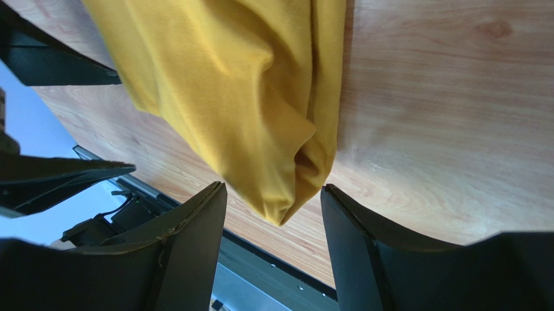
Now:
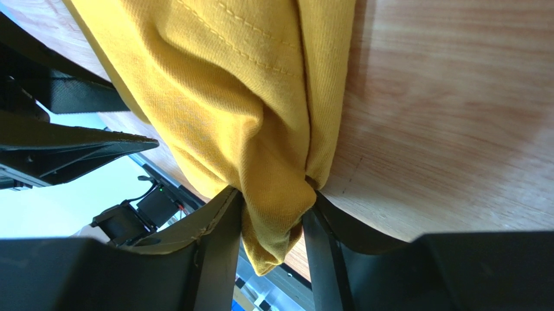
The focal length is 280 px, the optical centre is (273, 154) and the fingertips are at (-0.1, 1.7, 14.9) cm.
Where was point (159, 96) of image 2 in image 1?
[174, 54]
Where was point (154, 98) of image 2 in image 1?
[169, 55]
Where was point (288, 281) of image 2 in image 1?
[269, 274]
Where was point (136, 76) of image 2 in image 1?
[158, 33]
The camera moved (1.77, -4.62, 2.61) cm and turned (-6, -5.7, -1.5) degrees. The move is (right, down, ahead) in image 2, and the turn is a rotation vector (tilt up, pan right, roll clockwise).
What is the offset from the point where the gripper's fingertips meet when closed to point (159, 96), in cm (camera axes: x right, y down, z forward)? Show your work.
Match in image 1: (174, 54)
Lens distortion: small
Corrected for the turn = (174, 54) rotated by (6, 5.7, 1.5) degrees = (204, 21)
Parallax in y = 21 − 96 = -75 px
Pixels from centre = 21 − 154 = -133 px
Depth = (focal length × move down − pixels from centre × move ahead) ÷ parallax = (280 × (-4.62) − (-133) × 2.61) ÷ (-75) = (-1293.6 − (-347.13)) ÷ (-75) = -946.47 ÷ (-75) = 12.6 cm
Right of the camera = (x − centre x) × depth ÷ focal length = (159 − 273) × 12.6 ÷ 280 = -5.1 cm
Down from the camera = (y − centre y) × depth ÷ focal length = (96 − 154) × 12.6 ÷ 280 = -2.6 cm
From the fingertips = (right, down, depth) − fingertips = (-5.1, -2.6, 12.6) − (-0.1, 1.7, 14.9) = (-5.0, -4.3, -2.3) cm
If I closed now, would that point be between the fingertips? no
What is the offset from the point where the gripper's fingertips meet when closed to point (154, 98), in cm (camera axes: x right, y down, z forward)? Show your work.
Match in image 1: (169, 55)
Lens distortion: small
Corrected for the turn = (169, 55) rotated by (6, 5.7, 1.5) degrees = (199, 22)
Parallax in y = 22 − 98 = -76 px
Pixels from centre = 22 − 154 = -132 px
Depth = (focal length × move down − pixels from centre × move ahead) ÷ parallax = (280 × (-4.62) − (-132) × 2.61) ÷ (-76) = (-1293.6 − (-344.52)) ÷ (-76) = -949.08 ÷ (-76) = 12.5 cm
Right of the camera = (x − centre x) × depth ÷ focal length = (154 − 273) × 12.5 ÷ 280 = -5.3 cm
Down from the camera = (y − centre y) × depth ÷ focal length = (98 − 154) × 12.5 ÷ 280 = -2.5 cm
From the fingertips = (right, down, depth) − fingertips = (-5.3, -2.5, 12.5) − (-0.1, 1.7, 14.9) = (-5.2, -4.2, -2.4) cm
If I closed now, would that point be between the fingertips? no
